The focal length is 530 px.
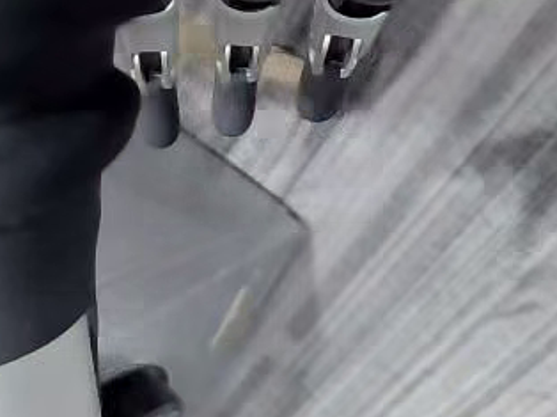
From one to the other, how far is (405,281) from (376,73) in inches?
9.97

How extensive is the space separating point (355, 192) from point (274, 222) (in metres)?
0.108

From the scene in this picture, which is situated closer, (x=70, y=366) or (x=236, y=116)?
(x=70, y=366)

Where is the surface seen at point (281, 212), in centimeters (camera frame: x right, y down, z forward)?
(0.2, 0.5, 70.2)

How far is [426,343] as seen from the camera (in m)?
0.682

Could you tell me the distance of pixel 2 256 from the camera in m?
0.120

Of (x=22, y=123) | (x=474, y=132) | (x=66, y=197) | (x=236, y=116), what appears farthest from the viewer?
(x=474, y=132)

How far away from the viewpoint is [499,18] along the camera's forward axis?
574 millimetres

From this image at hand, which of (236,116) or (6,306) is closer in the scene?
(6,306)

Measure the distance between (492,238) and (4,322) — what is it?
58.6cm

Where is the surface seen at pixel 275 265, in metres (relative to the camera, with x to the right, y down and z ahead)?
(-0.005, 0.071, 0.670)

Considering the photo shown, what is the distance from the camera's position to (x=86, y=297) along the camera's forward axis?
149mm

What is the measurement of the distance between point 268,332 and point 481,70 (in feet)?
1.423

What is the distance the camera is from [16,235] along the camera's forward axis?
4.71 inches

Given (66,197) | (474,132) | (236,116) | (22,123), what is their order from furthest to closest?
(474,132) > (236,116) > (66,197) > (22,123)

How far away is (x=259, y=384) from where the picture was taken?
78.8cm

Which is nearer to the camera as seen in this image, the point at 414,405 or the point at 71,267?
the point at 71,267

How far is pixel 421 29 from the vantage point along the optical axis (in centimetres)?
60.3

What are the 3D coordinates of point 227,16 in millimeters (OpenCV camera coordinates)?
(-15, -57, 161)

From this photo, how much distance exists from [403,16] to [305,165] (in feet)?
0.670

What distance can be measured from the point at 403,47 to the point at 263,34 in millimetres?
469

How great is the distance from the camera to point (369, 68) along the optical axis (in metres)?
0.632

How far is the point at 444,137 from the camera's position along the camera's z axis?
620 mm
